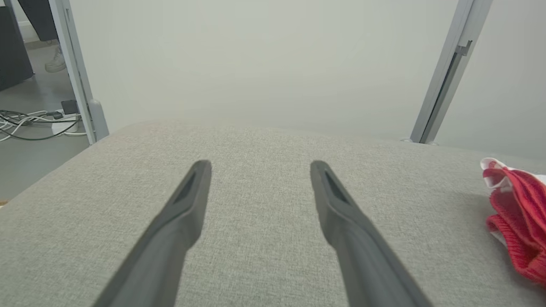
Between point <308, 48> and point <252, 231>, which is at greater depth?
point <308, 48>

Does point <214, 222> appear deeper in the image than point <224, 126>?
no

Work out how far point <294, 15> is from the camera's viewpoint. [cm] Just the number.
61.7

Please tell me the depth of point <356, 42> as seen from the camera. [cm] Just the number.
62.5

depth of point <443, 290>
[cm] Just the number.
19.8

If you measured straight from point <224, 126> to point <294, 15> with a ruler, what would you get, in cm? Just the number.
35.5

